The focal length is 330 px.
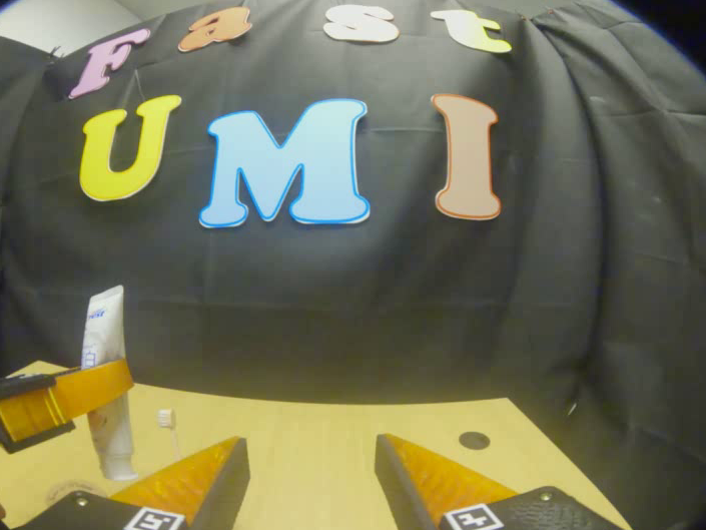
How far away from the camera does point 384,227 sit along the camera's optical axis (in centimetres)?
59.1

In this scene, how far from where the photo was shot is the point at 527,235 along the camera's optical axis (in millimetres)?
593

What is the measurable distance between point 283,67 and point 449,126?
0.401 m

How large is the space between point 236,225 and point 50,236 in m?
0.562

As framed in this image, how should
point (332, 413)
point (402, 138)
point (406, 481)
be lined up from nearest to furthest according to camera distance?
1. point (406, 481)
2. point (332, 413)
3. point (402, 138)

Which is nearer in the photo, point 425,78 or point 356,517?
point 356,517

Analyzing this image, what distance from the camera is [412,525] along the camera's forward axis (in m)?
0.068

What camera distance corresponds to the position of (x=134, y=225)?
23.46 inches

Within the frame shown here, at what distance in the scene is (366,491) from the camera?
0.997ft

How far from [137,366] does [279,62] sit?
884 mm

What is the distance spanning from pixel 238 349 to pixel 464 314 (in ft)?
1.503

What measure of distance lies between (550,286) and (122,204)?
3.174 ft

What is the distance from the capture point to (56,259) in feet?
1.868

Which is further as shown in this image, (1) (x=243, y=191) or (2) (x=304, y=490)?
(1) (x=243, y=191)

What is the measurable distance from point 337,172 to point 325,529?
62.9cm

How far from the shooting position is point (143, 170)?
59.7 centimetres

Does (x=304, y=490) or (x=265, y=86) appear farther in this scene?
(x=265, y=86)

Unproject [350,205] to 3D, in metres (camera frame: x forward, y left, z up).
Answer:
(0.591, 0.002, 0.125)

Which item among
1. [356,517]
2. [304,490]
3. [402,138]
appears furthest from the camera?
[402,138]

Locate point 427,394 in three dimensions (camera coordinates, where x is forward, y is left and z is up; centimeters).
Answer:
(60.4, -16.0, -29.6)

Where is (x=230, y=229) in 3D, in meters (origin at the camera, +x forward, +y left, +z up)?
(0.600, 0.238, 0.083)

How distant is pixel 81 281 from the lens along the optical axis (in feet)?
1.918

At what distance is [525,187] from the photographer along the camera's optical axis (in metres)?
0.591
